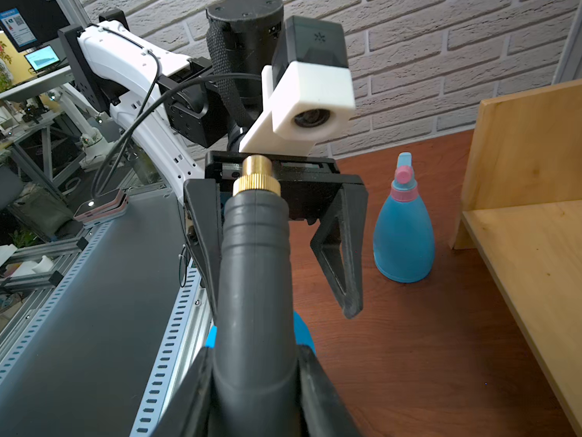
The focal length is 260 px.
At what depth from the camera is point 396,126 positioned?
739 mm

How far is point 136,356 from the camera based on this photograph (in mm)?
433

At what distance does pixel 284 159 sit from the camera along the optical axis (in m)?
0.186

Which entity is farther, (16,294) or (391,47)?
(16,294)

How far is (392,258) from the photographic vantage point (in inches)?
16.13

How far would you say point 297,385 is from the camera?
0.081 metres

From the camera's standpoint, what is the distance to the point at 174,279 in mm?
538

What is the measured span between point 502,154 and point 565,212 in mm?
110

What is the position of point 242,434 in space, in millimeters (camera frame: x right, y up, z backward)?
(-14, -54, -70)

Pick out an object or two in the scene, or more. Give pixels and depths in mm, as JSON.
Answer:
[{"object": "light-blue spray bottle", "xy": [403, 242], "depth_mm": 386}, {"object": "rack", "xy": [563, 266], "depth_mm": 328}]

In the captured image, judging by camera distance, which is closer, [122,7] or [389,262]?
[389,262]

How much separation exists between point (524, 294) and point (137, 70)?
0.486m

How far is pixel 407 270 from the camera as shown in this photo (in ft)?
1.356

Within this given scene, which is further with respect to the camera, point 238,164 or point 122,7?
point 122,7

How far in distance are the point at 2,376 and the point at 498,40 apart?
123.0 cm

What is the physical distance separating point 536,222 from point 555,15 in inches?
20.00

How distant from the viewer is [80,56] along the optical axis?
31.7cm

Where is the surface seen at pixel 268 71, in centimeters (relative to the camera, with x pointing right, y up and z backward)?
(-1.5, 8.4, -15.9)
